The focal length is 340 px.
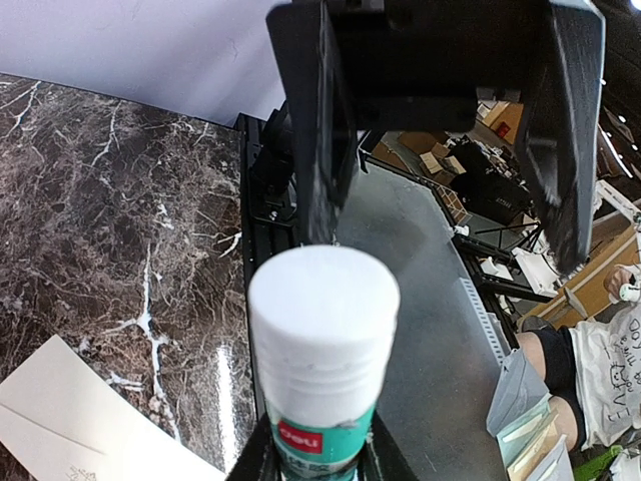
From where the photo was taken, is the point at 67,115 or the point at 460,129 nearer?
the point at 460,129

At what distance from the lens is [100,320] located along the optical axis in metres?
0.281

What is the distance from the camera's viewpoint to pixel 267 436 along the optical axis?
0.233ft

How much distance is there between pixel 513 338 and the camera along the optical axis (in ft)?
2.058

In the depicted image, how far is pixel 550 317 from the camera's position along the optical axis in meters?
1.445

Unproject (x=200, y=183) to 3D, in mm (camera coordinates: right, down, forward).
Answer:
(-160, -85, 475)

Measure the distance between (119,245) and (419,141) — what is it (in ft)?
11.853

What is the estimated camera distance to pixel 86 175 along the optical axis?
0.378 metres

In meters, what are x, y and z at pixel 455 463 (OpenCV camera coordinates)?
(0.185, 0.284, 0.354)

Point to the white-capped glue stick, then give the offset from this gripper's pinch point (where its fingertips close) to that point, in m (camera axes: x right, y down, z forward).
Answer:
[324,330], offset (-0.001, -0.042, -0.046)

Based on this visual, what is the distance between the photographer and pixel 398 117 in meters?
0.137

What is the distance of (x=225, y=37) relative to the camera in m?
0.542

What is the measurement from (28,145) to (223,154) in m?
0.316

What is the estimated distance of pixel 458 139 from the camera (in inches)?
138.87

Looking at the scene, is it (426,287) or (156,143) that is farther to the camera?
(426,287)

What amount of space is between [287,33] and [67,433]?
0.307 metres

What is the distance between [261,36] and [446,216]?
1.987 feet

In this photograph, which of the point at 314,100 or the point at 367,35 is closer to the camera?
the point at 314,100
